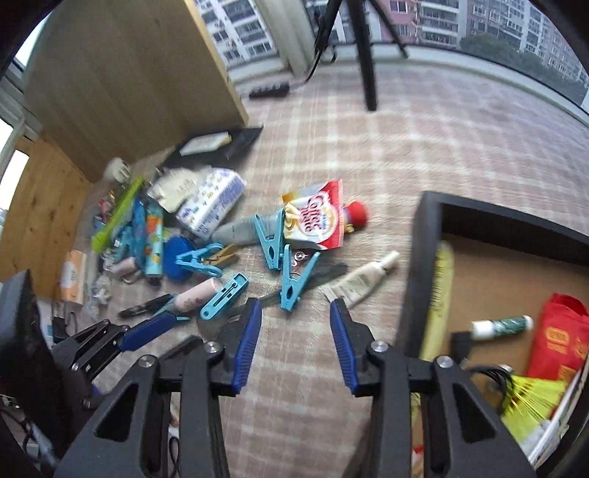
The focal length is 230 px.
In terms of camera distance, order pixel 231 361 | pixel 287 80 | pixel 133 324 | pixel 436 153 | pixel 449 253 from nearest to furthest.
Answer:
pixel 231 361
pixel 449 253
pixel 436 153
pixel 133 324
pixel 287 80

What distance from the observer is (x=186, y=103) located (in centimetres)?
25.0

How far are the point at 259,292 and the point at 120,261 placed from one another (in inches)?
8.94

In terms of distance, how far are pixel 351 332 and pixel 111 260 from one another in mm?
355

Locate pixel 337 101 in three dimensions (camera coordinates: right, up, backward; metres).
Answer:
(0.055, 0.190, -0.252)

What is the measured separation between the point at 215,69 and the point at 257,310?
280 millimetres

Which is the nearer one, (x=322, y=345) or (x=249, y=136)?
(x=322, y=345)

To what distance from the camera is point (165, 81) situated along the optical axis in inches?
8.36

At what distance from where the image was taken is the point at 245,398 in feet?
0.580

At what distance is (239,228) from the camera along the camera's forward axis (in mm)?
219

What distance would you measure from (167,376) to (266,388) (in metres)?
0.146

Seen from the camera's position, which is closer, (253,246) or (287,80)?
(253,246)

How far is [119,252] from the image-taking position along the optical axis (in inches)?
10.00

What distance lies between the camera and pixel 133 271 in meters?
0.259

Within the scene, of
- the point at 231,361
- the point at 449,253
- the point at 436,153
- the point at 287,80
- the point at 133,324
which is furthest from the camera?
the point at 287,80

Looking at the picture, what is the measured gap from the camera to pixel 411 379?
0.198 ft

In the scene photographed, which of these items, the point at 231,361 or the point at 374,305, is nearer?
the point at 231,361

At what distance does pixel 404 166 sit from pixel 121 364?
460 mm

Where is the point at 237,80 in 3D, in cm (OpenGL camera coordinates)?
(-10.5, 30.1, -32.5)

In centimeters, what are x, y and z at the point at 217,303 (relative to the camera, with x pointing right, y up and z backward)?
(-7.0, -5.3, -19.1)

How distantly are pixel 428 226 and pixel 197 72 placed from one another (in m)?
0.306

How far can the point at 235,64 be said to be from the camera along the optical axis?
1.044ft

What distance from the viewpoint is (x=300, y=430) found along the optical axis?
154mm
